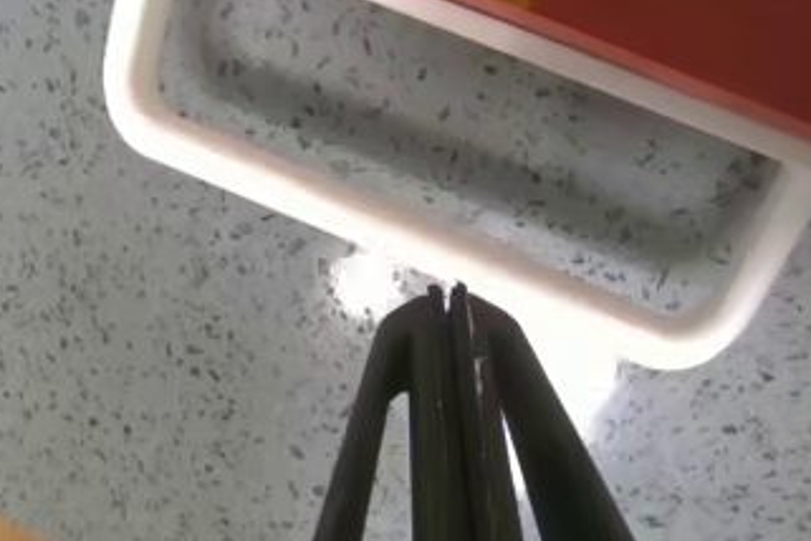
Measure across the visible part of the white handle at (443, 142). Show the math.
Physical span ≈ 14.8 cm
Edges: (115, 11), (774, 275)
Apparent span = √((774 − 115)² + (275 − 11)²) = 710 px
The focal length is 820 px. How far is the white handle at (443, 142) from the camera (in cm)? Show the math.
Depth = focal length × physical span ÷ apparent span = 820 × 14.8 ÷ 710 = 17.1 cm
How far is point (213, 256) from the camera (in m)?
0.234
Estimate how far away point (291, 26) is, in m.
0.207
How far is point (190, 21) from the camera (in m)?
0.213
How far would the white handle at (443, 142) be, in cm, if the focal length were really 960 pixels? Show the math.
Depth = focal length × physical span ÷ apparent span = 960 × 14.8 ÷ 710 = 20.0 cm
